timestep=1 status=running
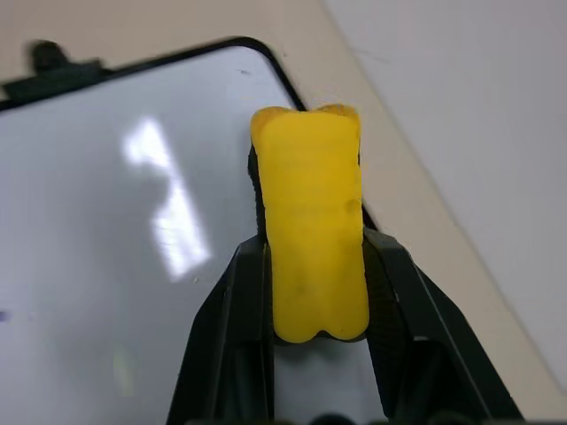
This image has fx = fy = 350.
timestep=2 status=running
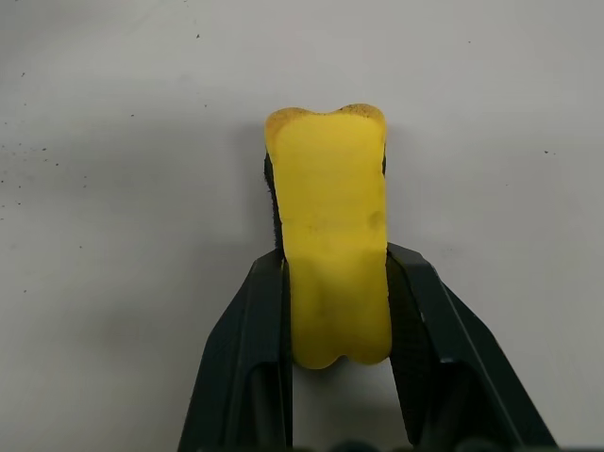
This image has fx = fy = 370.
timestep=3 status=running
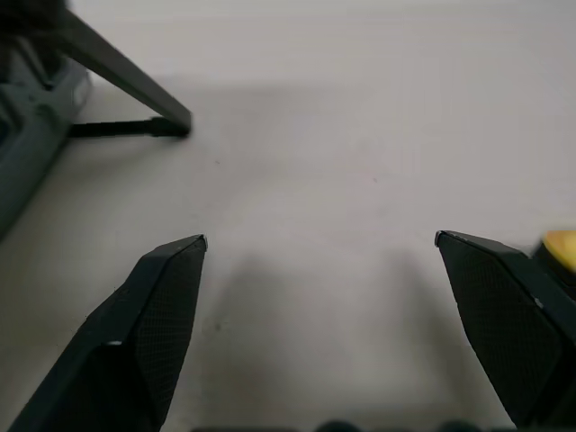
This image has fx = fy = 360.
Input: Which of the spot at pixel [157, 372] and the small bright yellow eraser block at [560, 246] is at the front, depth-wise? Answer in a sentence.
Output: The nearer to the camera, of the spot at pixel [157, 372] and the small bright yellow eraser block at [560, 246], is the spot at pixel [157, 372].
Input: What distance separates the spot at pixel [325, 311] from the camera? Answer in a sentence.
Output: The spot at pixel [325, 311] has a depth from the camera of 11.1 centimetres.
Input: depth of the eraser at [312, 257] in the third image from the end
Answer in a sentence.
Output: Looking through the camera, the eraser at [312, 257] in the third image from the end is about 8.7 centimetres away.
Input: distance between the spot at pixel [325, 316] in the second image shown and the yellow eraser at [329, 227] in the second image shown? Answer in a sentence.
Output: The distance of the spot at pixel [325, 316] in the second image shown from the yellow eraser at [329, 227] in the second image shown is about 2.1 centimetres.
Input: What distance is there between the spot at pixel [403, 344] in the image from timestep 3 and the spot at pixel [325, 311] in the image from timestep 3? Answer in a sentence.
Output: Taking depth into account, the spot at pixel [403, 344] in the image from timestep 3 and the spot at pixel [325, 311] in the image from timestep 3 are 2.4 centimetres apart.
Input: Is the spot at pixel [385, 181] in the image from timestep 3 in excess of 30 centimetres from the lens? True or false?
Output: false
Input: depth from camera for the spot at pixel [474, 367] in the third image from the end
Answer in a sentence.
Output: The distance between the lens and the spot at pixel [474, 367] in the third image from the end is 6.0 centimetres.
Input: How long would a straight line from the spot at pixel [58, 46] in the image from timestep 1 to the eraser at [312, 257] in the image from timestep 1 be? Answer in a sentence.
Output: The Euclidean distance from the spot at pixel [58, 46] in the image from timestep 1 to the eraser at [312, 257] in the image from timestep 1 measures 11.4 centimetres.
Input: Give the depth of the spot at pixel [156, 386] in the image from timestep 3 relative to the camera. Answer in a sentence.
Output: The spot at pixel [156, 386] in the image from timestep 3 lies at roughly 6.5 centimetres from the camera.
